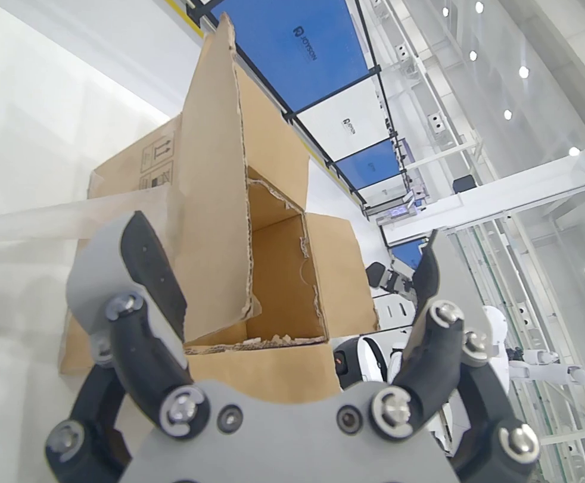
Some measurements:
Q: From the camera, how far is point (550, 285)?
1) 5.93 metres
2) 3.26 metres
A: 1
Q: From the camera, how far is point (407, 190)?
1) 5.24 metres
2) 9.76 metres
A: 1
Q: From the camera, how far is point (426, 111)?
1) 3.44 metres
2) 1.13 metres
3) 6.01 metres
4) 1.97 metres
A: 3
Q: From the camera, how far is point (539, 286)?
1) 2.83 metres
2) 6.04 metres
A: 2
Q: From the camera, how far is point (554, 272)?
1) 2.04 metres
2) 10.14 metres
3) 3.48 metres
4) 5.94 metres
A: 4
